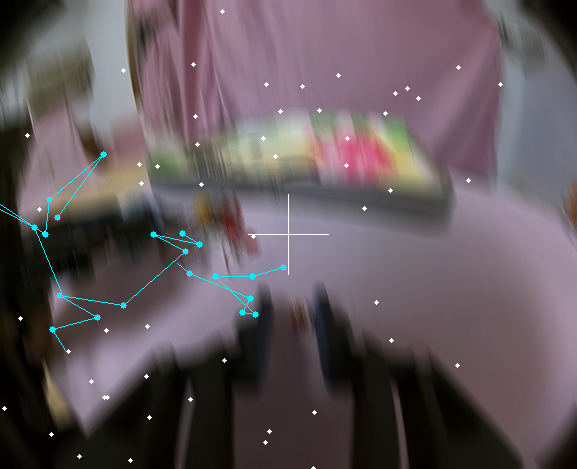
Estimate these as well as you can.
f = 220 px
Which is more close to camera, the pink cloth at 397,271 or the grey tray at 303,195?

The pink cloth

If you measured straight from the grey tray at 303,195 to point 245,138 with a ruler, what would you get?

27 cm

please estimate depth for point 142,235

14 cm

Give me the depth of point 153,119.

120 cm

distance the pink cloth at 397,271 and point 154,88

174 cm

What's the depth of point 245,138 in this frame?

39 cm

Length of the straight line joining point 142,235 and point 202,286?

6 cm

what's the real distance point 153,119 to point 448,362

182 cm

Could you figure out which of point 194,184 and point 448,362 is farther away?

Point 194,184

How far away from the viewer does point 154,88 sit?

103 cm

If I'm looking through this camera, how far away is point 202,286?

14 cm

